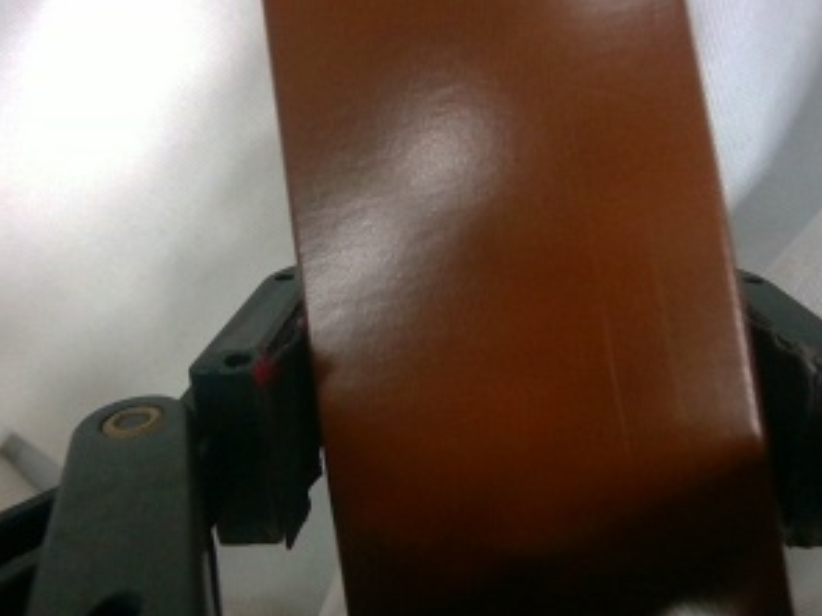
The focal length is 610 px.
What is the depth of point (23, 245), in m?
0.14
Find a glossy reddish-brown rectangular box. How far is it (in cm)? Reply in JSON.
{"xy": [506, 259], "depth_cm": 7.2}
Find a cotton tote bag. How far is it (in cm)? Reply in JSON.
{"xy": [48, 176], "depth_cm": 13.5}
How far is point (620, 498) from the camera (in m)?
0.07
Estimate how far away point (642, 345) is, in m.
0.07
